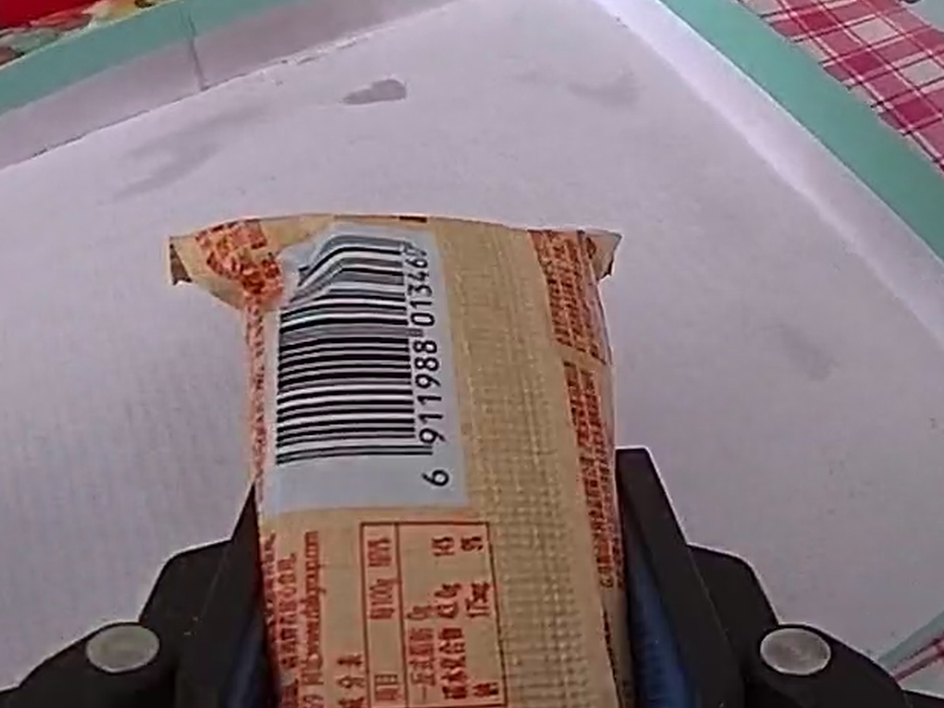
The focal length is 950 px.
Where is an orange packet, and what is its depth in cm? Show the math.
Position in the image: (446, 526)
Endpoints: (259, 550), (617, 525)
Span in the image = sqrt((617 - 259)**2 + (550 - 525)**2) = 359 px
True span ~ 3.6 cm
Depth = focal length * true span / span in the image = 950 * 3.6 / 359 = 9.5 cm
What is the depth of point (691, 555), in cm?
9.1
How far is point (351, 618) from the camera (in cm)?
8.4
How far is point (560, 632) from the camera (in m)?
0.09
